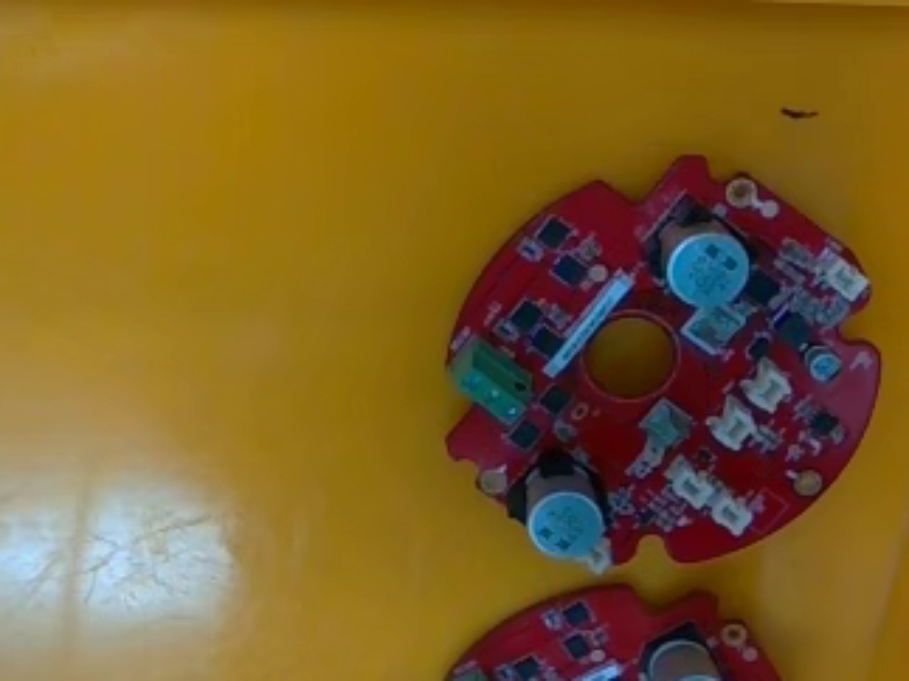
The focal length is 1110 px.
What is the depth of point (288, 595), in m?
0.271
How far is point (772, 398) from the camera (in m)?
0.239
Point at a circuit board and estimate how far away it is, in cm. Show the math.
Location: (761, 395)
Endpoints: (515, 517), (810, 222)
Size in pixels = sqrt((810 - 515)**2 + (517 - 222)**2) = 417 px
Actual size ~ 8.9 cm
Depth = focal length * actual size / size in pixels = 1110 * 8.9 / 417 = 23.7 cm
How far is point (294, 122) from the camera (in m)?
0.229
